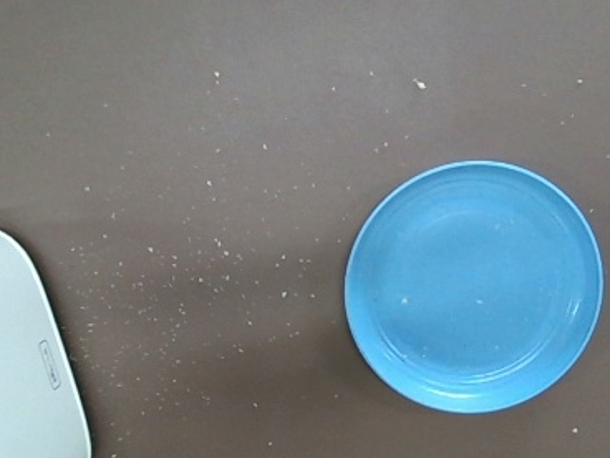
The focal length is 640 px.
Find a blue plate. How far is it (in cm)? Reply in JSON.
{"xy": [474, 287], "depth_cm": 50.9}
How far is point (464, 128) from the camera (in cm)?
49.6
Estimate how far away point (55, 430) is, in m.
0.46
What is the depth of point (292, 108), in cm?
49.1
